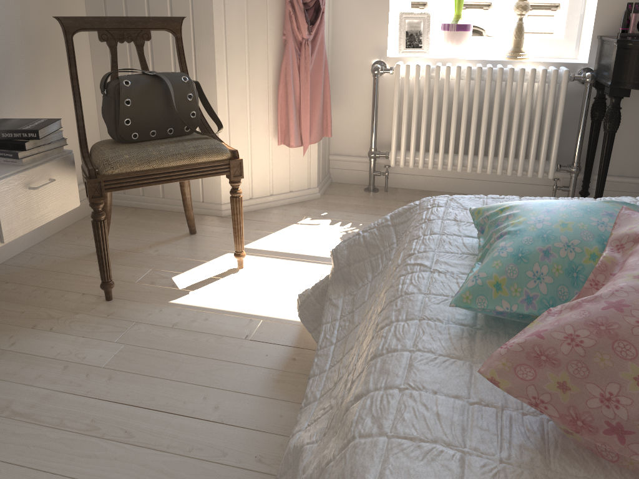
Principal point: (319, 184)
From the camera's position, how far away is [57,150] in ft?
6.16

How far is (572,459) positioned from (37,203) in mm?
1705

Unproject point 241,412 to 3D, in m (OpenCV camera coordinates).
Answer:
(-0.19, 0.55, 1.33)

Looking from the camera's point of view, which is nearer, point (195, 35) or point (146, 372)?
point (146, 372)

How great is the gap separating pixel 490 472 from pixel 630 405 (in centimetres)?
15

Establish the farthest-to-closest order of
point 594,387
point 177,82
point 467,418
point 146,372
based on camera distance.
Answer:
point 177,82
point 146,372
point 467,418
point 594,387

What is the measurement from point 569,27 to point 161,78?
6.78ft

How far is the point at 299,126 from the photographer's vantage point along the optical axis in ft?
8.54

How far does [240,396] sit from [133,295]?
2.17 ft

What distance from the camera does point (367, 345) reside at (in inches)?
33.7

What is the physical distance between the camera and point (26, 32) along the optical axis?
2.11 m

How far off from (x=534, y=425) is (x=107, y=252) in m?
1.50

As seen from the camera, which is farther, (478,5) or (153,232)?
(478,5)

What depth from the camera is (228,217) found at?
254 cm

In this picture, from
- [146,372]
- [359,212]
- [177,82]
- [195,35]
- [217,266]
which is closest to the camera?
[146,372]

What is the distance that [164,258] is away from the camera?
2.13m

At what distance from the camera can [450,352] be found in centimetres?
73

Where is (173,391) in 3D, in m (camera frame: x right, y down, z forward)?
(-0.37, 0.53, 1.40)

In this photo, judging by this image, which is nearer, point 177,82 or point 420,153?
point 177,82

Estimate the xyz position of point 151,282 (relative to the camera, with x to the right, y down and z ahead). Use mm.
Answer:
(-593, 349, 1943)

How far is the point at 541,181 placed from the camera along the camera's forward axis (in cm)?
280

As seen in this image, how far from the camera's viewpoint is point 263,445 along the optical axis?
1231 mm

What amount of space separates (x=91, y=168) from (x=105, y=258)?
0.30 metres
